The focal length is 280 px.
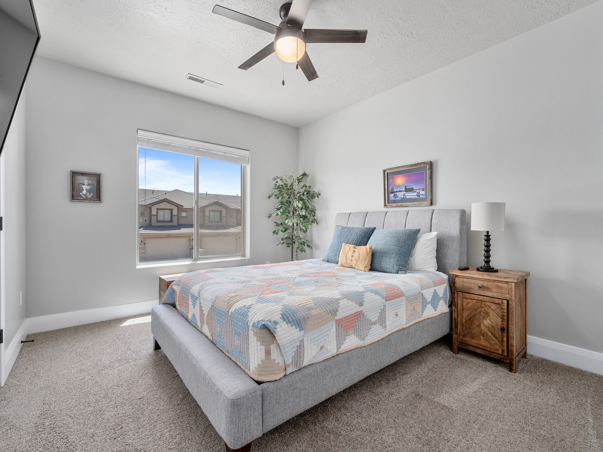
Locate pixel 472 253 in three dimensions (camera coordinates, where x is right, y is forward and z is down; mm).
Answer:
(1718, 2836, 278)

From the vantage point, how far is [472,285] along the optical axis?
235 centimetres

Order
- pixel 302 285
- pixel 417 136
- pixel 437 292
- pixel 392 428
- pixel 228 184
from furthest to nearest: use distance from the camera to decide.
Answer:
pixel 228 184, pixel 417 136, pixel 437 292, pixel 302 285, pixel 392 428

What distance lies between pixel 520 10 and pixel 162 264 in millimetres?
4388

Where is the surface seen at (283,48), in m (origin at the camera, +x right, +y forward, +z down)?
(-0.14, 2.08, -1.34)

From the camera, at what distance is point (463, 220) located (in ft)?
9.09

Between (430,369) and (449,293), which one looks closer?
(430,369)

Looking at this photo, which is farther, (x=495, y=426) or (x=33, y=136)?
(x=33, y=136)

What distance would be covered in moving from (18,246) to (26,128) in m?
1.22

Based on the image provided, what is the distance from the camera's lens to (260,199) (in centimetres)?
448

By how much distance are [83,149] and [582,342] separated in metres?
5.02

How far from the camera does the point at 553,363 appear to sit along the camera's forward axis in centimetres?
229

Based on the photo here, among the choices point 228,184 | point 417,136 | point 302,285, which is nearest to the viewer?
point 302,285

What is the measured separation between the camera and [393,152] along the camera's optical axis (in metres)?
3.50

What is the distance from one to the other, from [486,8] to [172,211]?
389cm

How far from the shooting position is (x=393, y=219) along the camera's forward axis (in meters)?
3.30

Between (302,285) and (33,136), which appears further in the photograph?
(33,136)

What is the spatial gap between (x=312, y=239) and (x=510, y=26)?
339 cm

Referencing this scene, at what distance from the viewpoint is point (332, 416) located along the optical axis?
1.61m

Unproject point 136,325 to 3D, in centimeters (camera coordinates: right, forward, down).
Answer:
(-184, 301, 110)

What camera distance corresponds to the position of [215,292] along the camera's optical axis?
70.4 inches

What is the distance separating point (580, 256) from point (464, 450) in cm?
185

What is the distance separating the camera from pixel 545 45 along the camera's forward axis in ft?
7.87
